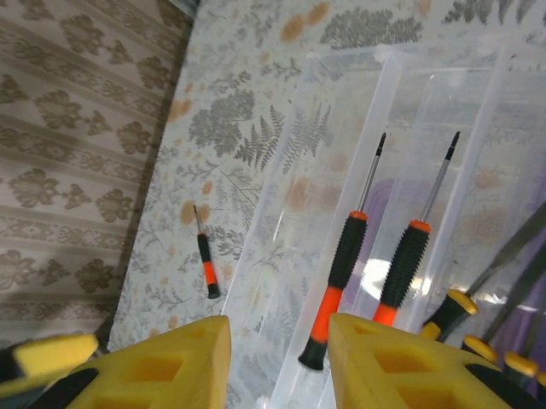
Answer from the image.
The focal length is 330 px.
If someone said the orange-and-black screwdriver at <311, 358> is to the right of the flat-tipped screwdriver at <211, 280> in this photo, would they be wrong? no
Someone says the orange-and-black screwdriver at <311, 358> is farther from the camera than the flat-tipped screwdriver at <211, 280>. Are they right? no
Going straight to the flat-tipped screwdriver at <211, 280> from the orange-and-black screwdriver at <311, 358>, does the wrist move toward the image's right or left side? left
